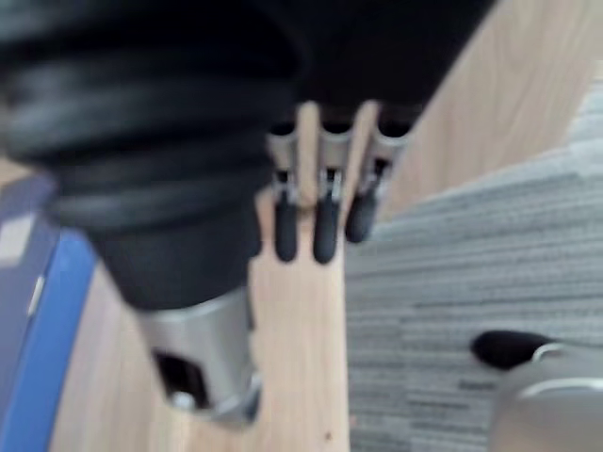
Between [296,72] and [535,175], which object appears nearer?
[296,72]

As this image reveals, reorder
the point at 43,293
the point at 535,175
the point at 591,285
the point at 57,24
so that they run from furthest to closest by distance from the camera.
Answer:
1. the point at 535,175
2. the point at 591,285
3. the point at 43,293
4. the point at 57,24

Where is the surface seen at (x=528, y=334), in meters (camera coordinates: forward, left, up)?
(0.484, -0.402, -0.169)

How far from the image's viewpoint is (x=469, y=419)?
48.5 cm

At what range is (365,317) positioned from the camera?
24.43 inches

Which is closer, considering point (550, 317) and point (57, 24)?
point (57, 24)

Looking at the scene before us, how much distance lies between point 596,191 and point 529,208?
107mm

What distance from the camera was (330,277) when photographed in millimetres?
627

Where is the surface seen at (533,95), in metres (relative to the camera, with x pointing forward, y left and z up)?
(0.391, -0.333, 0.196)

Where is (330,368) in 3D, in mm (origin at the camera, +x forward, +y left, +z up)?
(567, -73, -264)

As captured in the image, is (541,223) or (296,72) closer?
(296,72)

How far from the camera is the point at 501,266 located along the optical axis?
0.537 m

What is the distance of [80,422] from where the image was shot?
0.892 ft

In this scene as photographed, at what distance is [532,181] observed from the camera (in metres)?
0.559

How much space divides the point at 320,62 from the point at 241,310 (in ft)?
0.204

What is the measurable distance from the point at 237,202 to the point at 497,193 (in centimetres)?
67.9

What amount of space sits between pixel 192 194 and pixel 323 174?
0.091m

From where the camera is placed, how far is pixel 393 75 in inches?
2.74

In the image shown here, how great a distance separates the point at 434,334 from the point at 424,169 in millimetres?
317

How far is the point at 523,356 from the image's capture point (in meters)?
0.469

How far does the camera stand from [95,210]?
2.28 inches

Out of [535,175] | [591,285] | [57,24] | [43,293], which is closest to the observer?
[57,24]

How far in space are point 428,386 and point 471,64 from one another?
1.718 ft
